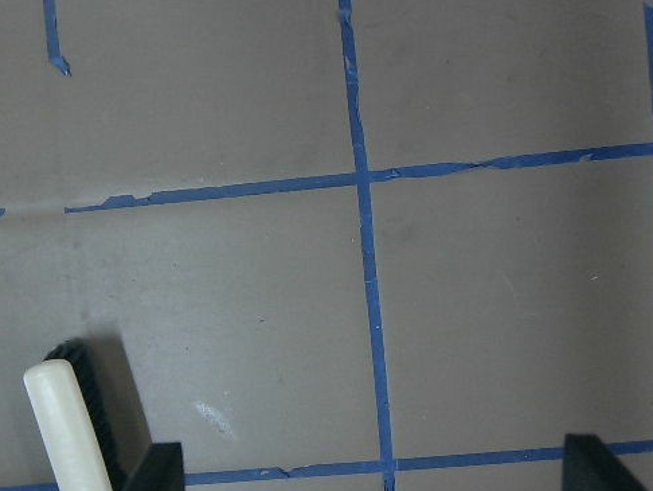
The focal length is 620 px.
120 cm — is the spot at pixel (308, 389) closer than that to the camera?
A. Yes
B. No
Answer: A
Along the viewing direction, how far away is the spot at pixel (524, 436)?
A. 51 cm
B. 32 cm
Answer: A
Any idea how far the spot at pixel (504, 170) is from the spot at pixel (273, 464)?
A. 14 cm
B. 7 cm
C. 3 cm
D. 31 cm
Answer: D
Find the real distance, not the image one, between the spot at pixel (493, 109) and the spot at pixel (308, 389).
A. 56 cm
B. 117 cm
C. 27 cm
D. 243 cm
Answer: C
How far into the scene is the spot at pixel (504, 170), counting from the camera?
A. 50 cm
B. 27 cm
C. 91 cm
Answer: A
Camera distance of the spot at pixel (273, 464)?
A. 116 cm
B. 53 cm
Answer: B
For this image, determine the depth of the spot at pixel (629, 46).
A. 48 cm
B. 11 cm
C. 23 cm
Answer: A
